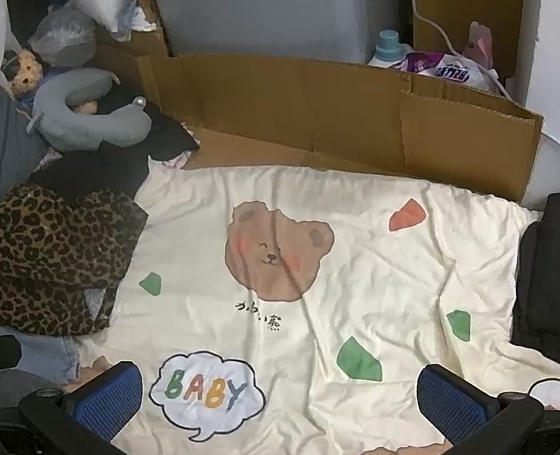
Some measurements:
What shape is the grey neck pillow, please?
Curved, like a U.
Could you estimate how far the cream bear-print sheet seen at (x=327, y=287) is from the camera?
69.9 cm from the camera.
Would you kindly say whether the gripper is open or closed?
It is open.
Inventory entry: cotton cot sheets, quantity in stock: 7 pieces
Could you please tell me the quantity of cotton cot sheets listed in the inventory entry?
The inventory entry lists 7 pieces of cotton cot sheets.
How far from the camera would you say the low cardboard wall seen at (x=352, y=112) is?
It's roughly 79.4 cm from the lens.
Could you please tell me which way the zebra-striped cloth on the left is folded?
It's leopard print, not zebra-striped.
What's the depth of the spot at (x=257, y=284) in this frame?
That's 73.2 cm.
